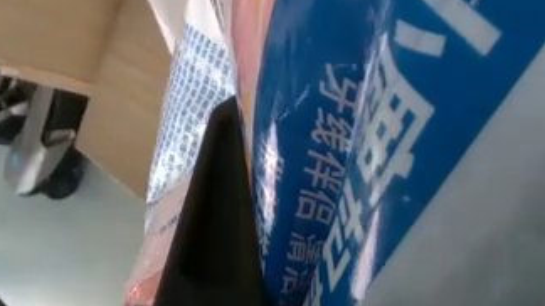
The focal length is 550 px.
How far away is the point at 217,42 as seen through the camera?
126 millimetres

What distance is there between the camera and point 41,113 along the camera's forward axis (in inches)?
71.10

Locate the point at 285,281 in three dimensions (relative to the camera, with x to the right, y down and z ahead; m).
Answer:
(0.002, 0.018, 0.078)

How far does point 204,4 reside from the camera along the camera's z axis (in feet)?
0.442

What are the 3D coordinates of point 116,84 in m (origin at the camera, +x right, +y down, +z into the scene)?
(-0.196, -0.086, 0.673)

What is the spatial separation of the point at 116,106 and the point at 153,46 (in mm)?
92

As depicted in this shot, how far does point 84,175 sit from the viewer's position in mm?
2015

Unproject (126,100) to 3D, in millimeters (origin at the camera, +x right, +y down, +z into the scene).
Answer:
(-177, -65, 652)

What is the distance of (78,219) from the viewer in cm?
200.7

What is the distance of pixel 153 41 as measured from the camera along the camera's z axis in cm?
63.6

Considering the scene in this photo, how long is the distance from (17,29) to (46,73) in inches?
2.74

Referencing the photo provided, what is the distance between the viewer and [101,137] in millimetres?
677

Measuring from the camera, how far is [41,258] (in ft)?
6.976

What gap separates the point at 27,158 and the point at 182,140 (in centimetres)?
187.3

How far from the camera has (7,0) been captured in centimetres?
62.5
